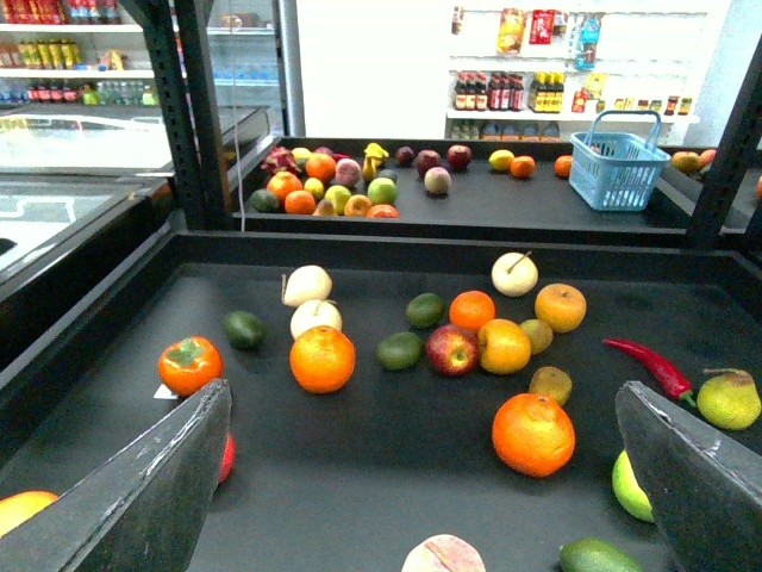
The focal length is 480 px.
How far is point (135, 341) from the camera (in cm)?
83.7
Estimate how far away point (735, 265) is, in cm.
96.8
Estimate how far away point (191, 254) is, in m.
1.092
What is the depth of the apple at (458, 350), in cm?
73.8
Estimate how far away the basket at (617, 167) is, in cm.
156.5
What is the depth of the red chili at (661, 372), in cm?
76.8
